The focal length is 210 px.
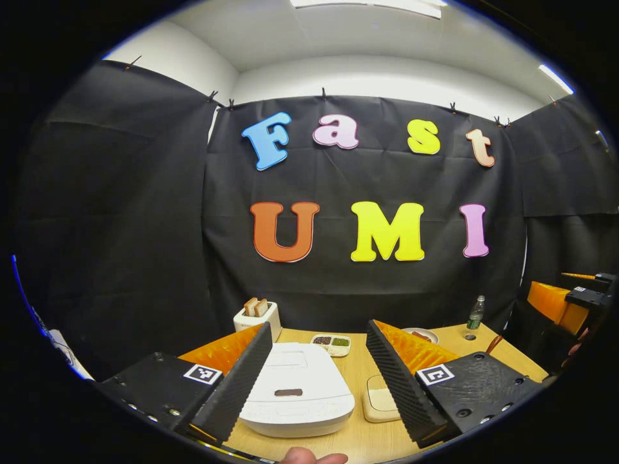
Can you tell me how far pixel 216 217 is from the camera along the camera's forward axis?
91.4 centimetres

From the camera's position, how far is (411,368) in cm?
6.5

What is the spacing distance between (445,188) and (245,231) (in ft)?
3.116

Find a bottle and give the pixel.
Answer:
(476, 312)

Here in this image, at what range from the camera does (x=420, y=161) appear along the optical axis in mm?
795

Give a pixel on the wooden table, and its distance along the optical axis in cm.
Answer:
(358, 376), 44.0 cm

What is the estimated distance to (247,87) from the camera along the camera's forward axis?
960 mm

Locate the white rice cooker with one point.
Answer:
(296, 390)

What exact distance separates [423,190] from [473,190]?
0.875ft

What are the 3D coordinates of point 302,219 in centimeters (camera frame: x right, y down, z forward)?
(-3.0, -6.2, 89.8)

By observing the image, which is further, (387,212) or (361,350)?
(387,212)

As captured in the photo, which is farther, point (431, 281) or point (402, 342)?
point (431, 281)

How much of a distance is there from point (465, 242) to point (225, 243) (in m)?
1.110

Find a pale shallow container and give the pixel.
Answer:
(381, 399)

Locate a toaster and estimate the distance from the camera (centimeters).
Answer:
(257, 316), 61.6 centimeters

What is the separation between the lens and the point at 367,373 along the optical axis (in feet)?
1.481

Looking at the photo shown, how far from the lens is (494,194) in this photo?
26.22 inches

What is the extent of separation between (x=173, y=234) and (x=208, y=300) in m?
0.405

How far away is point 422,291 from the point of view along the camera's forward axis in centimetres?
78.1

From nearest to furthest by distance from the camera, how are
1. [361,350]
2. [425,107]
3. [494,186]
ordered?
[361,350] → [494,186] → [425,107]

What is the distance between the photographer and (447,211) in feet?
2.532

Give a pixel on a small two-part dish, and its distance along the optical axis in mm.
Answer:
(332, 343), 637 mm

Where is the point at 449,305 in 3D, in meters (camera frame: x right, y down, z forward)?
(0.642, 0.388, 0.735)
